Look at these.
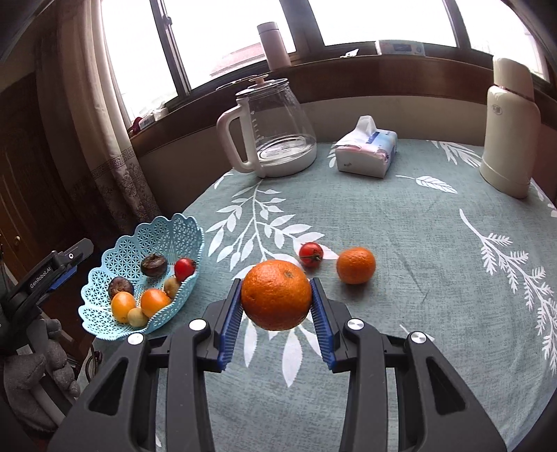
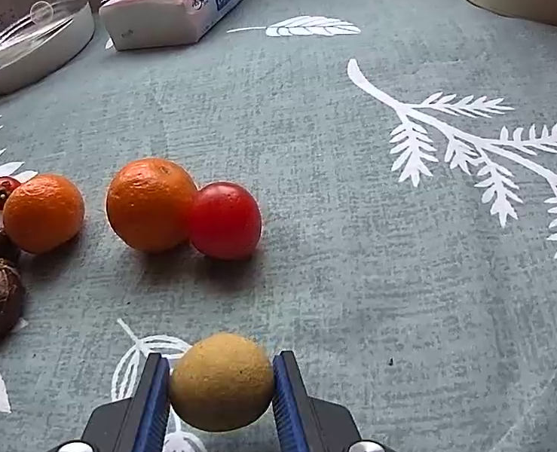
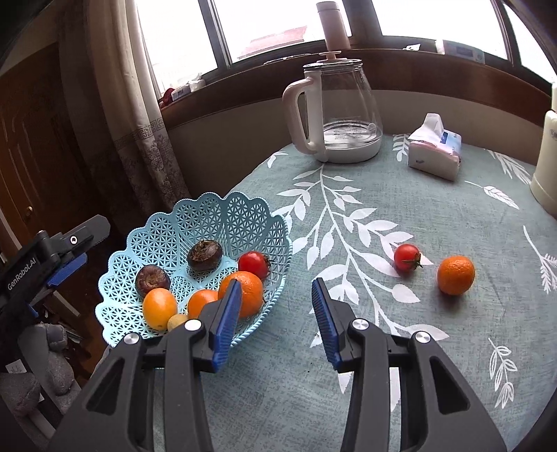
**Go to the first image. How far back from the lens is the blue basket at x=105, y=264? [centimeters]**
It's 25.9cm away.

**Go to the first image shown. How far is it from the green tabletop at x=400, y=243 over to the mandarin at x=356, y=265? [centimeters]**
Roughly 8.0cm.

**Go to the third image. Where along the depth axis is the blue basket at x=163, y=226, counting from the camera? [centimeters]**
25.8cm from the camera.

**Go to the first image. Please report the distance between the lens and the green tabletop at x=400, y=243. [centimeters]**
The camera is 21.8cm from the green tabletop at x=400, y=243.

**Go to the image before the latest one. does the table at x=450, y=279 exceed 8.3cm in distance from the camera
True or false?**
True

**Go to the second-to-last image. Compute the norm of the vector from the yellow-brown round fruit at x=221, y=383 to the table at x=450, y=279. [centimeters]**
My estimate is 8.7cm.

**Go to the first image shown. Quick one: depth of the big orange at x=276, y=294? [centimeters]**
The big orange at x=276, y=294 sits about 9.7cm away.

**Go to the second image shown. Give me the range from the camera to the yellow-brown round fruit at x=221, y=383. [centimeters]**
10.7cm.

